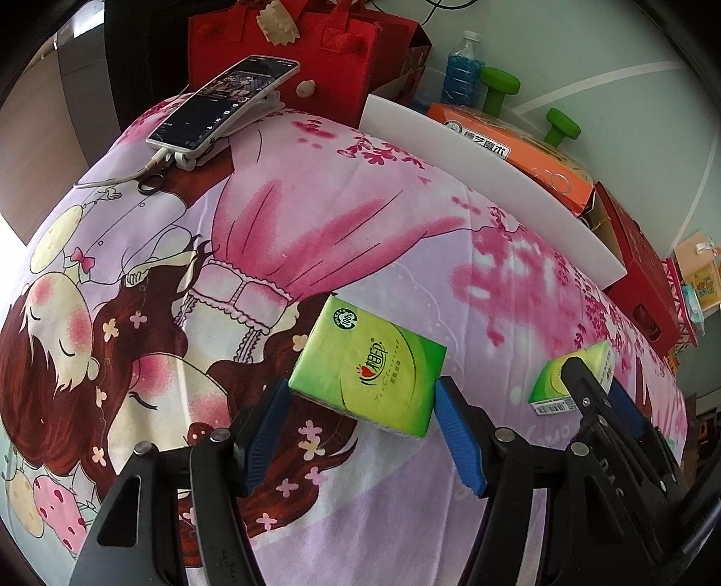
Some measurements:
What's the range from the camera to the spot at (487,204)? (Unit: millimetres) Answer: 253mm
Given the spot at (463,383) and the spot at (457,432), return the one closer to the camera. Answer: The spot at (457,432)
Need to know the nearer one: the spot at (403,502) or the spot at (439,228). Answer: The spot at (403,502)
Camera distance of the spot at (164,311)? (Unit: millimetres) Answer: 131mm
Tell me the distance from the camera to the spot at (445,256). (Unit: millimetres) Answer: 200mm
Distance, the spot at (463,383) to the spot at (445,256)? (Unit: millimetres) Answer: 95mm
